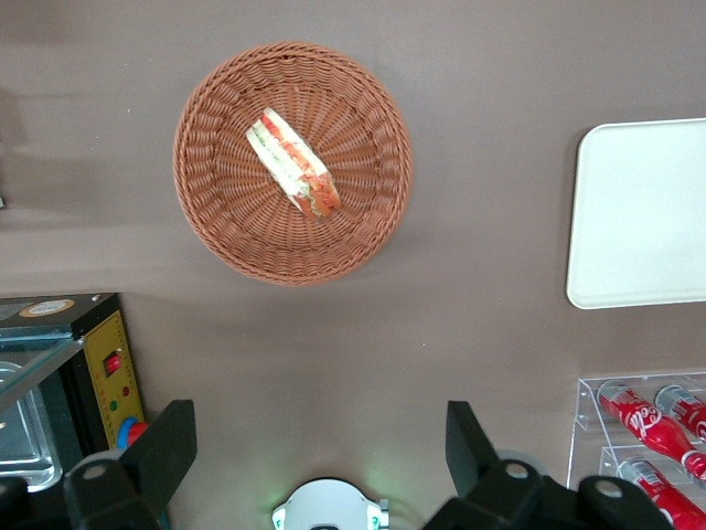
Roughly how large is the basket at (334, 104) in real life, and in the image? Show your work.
Real span ≈ 28.9 cm
Edge pixels: (206, 78), (378, 249)
Apparent span = √((378 - 206)² + (249 - 78)²) = 243 px
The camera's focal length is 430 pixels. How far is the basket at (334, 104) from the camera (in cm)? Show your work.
Distance from the camera = focal length · real span / apparent span = 430 · 28.9 / 243 = 51.1 cm
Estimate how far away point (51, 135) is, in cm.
56.0
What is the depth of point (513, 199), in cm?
60.3
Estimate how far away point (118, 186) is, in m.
0.580
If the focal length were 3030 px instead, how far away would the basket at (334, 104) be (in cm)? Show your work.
Distance from the camera = focal length · real span / apparent span = 3030 · 28.9 / 243 = 360.4 cm
